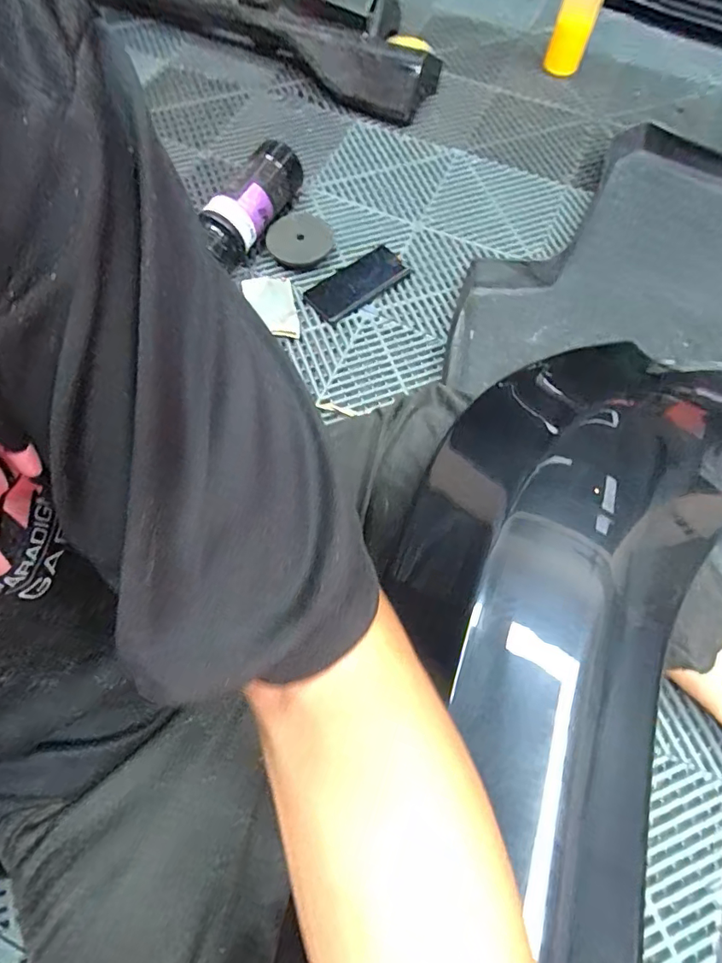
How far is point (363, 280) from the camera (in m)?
0.747
